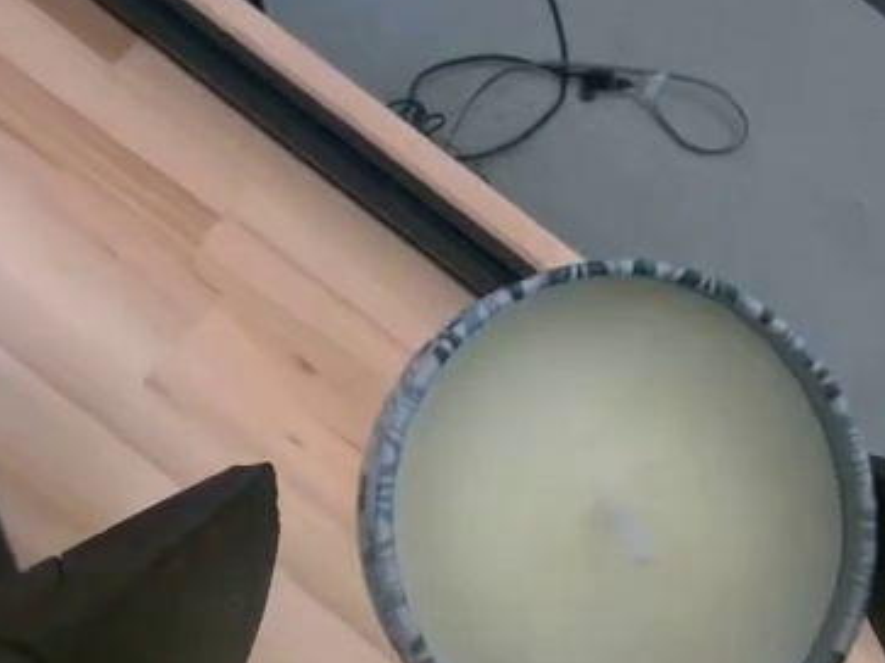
1. For someone facing the lens head-on, which arm, left or right, could reach the candle without crossing their body?
left
2. To move the candle off the picture by the shortest route, should it be slid left or right?
right
